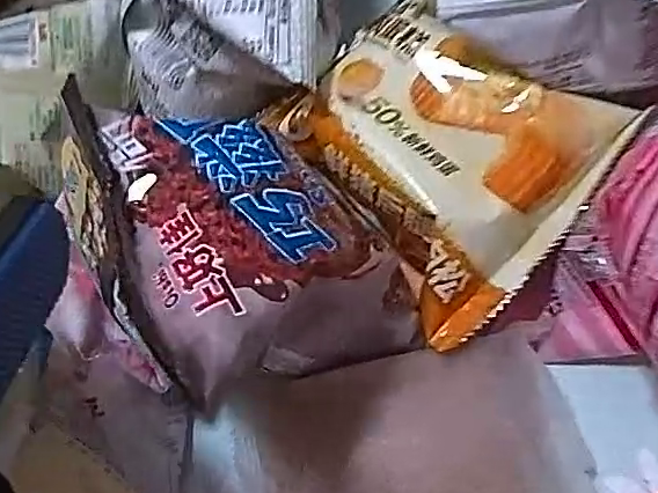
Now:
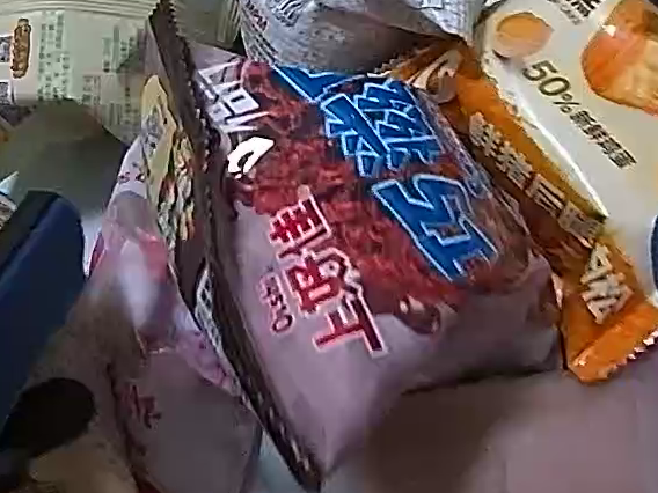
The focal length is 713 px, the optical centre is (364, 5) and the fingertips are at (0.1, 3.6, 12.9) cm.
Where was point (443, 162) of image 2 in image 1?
[287, 179]
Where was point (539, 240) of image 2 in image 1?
[394, 243]
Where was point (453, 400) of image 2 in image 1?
[335, 379]
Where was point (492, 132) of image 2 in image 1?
[342, 158]
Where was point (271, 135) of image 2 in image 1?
[157, 170]
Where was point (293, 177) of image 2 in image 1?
[174, 198]
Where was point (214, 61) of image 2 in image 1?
[112, 120]
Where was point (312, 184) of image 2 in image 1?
[187, 201]
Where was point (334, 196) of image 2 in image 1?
[203, 208]
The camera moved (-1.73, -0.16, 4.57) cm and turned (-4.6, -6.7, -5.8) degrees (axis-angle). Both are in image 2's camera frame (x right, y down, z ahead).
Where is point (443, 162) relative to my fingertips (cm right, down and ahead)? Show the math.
Same point in image 1: (287, 179)
Lens distortion: small
Without the rotation = (287, 179) rotated by (4.6, 6.7, 5.8) degrees = (357, 114)
Disparity in x = 357 − 443 = -86 px
Pixels from centre = 357 − 364 = -7 px
Depth = (focal length × move right − pixels from centre × move ahead) ÷ disparity = (713 × (-1.73) − (-7) × 4.57) ÷ (-86) = (-1233.49 − (-31.99)) ÷ (-86) = -1201.5 ÷ (-86) = 14.0 cm
Right of the camera = (x − centre x) × depth ÷ focal length = (443 − 364) × 14.0 ÷ 713 = 1.6 cm
Down from the camera = (y − centre y) × depth ÷ focal length = (162 − 5) × 14.0 ÷ 713 = 3.1 cm
Offset = (right, down, depth) − fingertips = (1.6, 3.1, 14.0) − (0.1, 3.6, 12.9) = (1.5, -0.5, 1.1) cm
If I closed now, would that point be between the fingertips? maybe
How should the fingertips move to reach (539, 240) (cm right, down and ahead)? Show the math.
Same point in image 1: (394, 243)
Lens distortion: too large to triangulate
Depth ≈ 16.6 cm
Right of the camera ≈ 4.3 cm
Down from the camera ≈ 5.8 cm
Offset = (right, down, depth) − fingertips = (4.3, 5.8, 16.6) − (0.1, 3.6, 12.9) = (4.2, 2.2, 3.7) cm
If I closed now, would that point be between the fingertips? no
